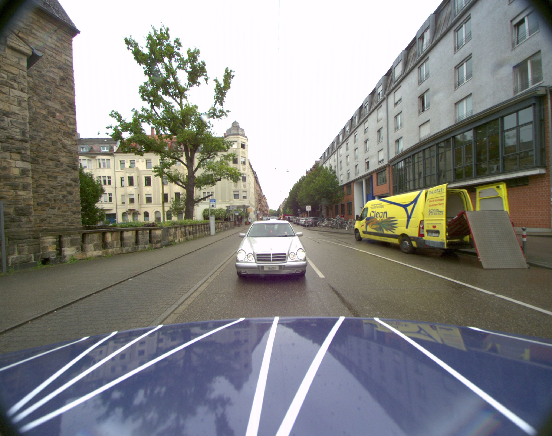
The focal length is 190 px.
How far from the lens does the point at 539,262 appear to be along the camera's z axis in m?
5.92

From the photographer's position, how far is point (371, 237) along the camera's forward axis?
34.2ft

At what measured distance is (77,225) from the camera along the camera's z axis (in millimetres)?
9346

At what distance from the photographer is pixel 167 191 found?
40.5 meters

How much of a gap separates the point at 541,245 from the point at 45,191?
2097 centimetres

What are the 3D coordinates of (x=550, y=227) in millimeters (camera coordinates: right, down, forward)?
(13926, 379, 9862)

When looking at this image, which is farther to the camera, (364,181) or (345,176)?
(345,176)

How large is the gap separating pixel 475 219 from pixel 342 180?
36.3 m

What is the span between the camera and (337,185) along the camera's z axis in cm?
3381

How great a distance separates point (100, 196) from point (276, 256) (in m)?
15.9

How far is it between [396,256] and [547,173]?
994cm

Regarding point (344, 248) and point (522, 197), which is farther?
point (522, 197)

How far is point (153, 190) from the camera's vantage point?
132ft

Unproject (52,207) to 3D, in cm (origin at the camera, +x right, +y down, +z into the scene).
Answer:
(-995, -58, 857)

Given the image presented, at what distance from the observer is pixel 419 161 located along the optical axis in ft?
56.9

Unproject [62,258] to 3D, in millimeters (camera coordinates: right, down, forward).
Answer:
(-7267, 1313, 6579)

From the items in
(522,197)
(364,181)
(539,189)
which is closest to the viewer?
(539,189)

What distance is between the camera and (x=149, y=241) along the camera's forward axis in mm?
9289

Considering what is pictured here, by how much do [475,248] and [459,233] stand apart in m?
1.35

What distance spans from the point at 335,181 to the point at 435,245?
32.1 metres

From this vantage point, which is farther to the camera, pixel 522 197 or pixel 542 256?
pixel 522 197

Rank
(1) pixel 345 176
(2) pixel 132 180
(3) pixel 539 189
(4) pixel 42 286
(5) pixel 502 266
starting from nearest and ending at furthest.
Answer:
(4) pixel 42 286 < (5) pixel 502 266 < (3) pixel 539 189 < (1) pixel 345 176 < (2) pixel 132 180

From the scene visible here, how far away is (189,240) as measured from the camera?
13319 mm
